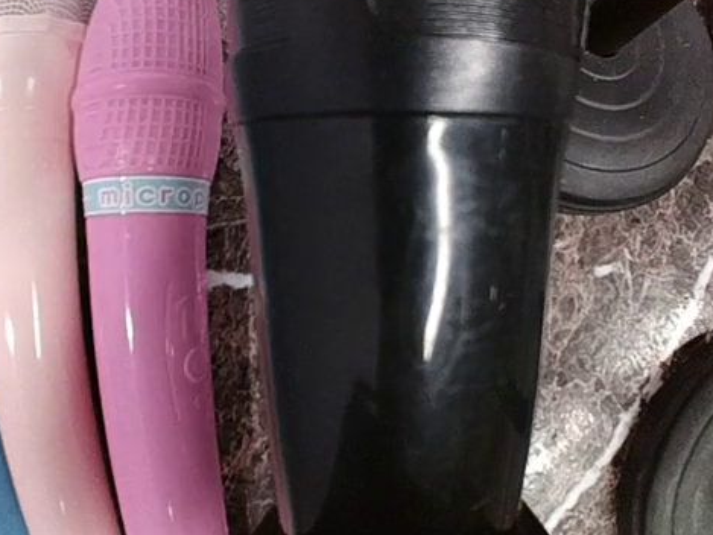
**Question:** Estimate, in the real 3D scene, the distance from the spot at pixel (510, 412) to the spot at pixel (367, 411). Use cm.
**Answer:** about 1.8 centimetres

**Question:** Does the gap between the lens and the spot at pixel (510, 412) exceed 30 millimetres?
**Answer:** yes

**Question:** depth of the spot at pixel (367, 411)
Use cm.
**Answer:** about 5.7 centimetres

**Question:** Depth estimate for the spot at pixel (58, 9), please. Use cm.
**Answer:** about 12.2 centimetres

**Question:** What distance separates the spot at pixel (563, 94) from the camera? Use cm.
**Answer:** about 5.4 centimetres

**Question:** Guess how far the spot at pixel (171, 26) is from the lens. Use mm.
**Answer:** about 120 millimetres

